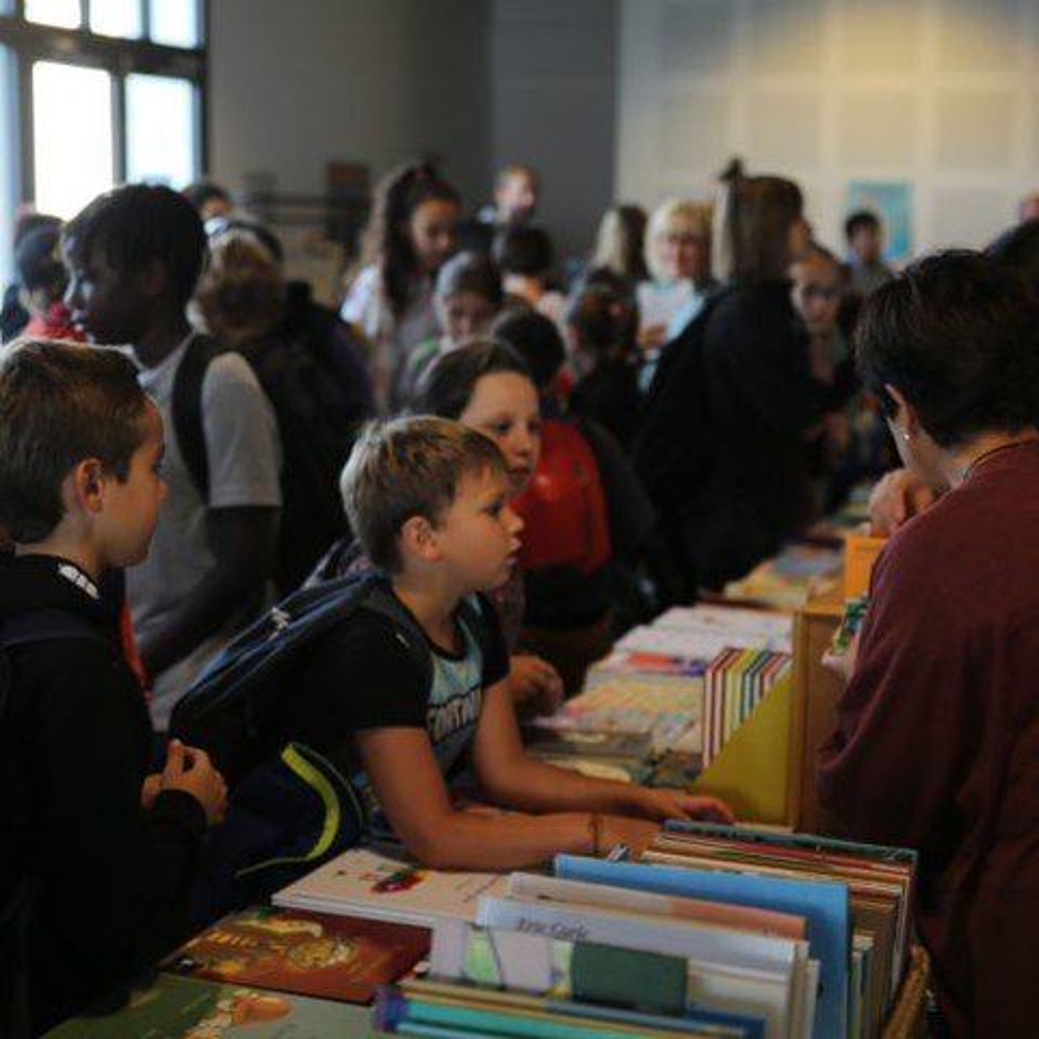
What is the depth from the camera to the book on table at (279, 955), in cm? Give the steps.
Edge pixels: (164, 967), (429, 932)
True size across the line of sight ≈ 29.8 cm
Size in pixels = √((429 − 164)² + (967 − 932)²) = 267 px
Focal length ≈ 1620 px
Depth = focal length × true size / size in pixels = 1620 × 29.8 / 267 = 180.8 cm
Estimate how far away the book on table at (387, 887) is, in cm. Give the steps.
Edge pixels: (273, 903), (503, 877)
True size across the line of sight ≈ 28.2 cm
Size in pixels = √((503 − 273)² + (903 − 877)²) = 231 px
Depth = focal length × true size / size in pixels = 1620 × 28.2 / 231 = 197.8 cm
